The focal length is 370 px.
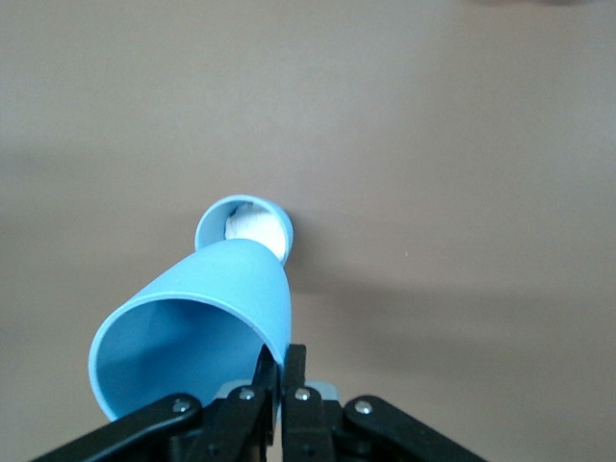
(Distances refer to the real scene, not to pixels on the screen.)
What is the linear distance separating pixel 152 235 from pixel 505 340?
16.16 inches

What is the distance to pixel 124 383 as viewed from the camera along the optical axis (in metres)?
0.155

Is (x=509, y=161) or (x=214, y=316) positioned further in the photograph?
(x=509, y=161)

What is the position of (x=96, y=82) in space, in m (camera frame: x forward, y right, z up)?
(0.409, -0.237, 0.167)

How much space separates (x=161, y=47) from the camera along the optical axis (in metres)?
0.399

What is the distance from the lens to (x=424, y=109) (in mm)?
385

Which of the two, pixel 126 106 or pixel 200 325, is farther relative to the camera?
pixel 126 106

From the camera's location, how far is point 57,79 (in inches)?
16.22

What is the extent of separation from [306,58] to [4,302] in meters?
0.458

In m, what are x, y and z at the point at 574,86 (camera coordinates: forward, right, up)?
(0.370, 0.265, 0.147)

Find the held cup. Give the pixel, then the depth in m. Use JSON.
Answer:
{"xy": [192, 326], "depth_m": 0.211}

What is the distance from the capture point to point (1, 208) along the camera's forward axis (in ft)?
1.425

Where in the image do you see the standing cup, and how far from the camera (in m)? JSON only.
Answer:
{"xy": [247, 223], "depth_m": 0.360}

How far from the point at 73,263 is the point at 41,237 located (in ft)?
0.159

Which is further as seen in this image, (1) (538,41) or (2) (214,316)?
(1) (538,41)

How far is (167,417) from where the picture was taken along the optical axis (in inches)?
4.11

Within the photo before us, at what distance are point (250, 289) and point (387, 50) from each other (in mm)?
326

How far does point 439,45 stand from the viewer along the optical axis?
0.377 metres

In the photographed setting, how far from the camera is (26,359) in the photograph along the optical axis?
0.453 m
